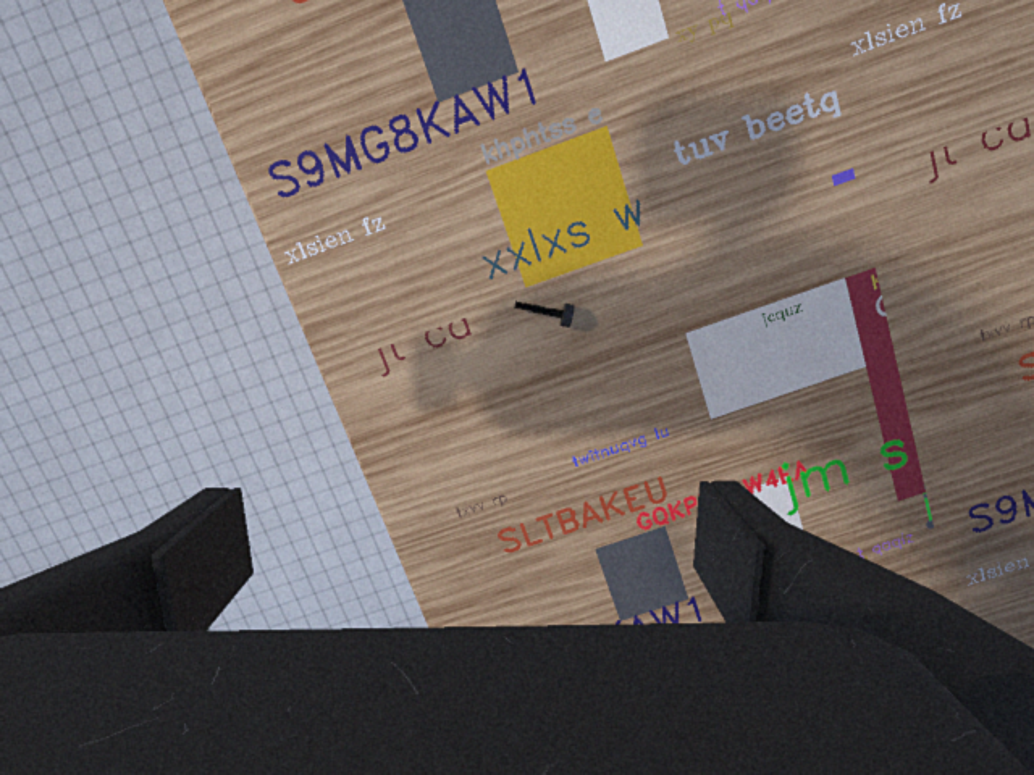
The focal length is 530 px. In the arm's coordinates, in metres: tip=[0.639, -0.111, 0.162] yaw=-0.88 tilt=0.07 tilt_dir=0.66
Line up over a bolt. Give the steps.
Bolt: pixel (550, 312)
Going straight down, the gripper lands at: (490, 419)
Error right in the image: about 0.025 m
Error up in the image: about 0.046 m
Image right, in the arm's axes = (cos(yaw), sin(yaw)) = (cos(-0.88), sin(-0.88)) = (0.637, -0.771)
Image up, in the arm's axes = (-sin(yaw), cos(yaw)) = (0.771, 0.637)
Move = error right * image right + error up * image up = 0.025 * (0.637, -0.771) + 0.046 * (0.771, 0.637) = (0.051, 0.010) m
New position = tip + move = (0.639, -0.111) + (0.051, 0.010) = (0.690, -0.101) m
Distance to move = sqrt(0.051^2 + 0.010^2) = 0.052 m
Lined up already (within 0.02 m)? 0.052 >= 0.02, so no
